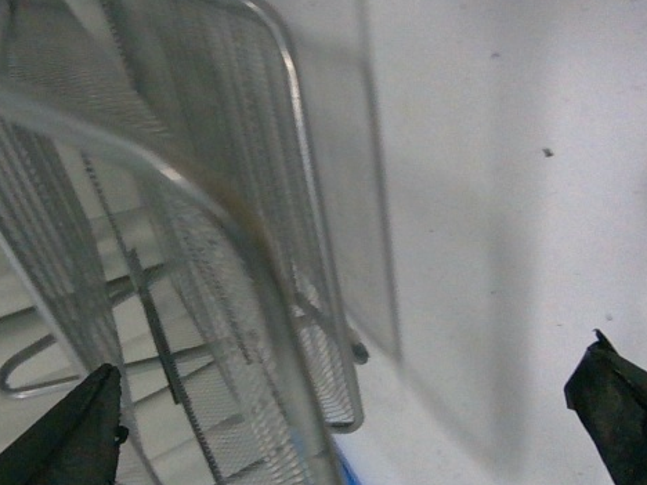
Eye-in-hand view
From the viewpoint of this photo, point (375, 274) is 27.7 cm away.
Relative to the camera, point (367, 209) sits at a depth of 25.4 cm.
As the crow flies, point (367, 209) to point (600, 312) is 11.6 cm.
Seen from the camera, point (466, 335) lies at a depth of 22.2 cm.
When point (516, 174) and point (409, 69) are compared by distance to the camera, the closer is point (516, 174).
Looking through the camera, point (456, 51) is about 16.1 cm away.
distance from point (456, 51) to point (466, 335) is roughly 11.1 cm
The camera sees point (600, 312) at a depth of 15.9 cm.
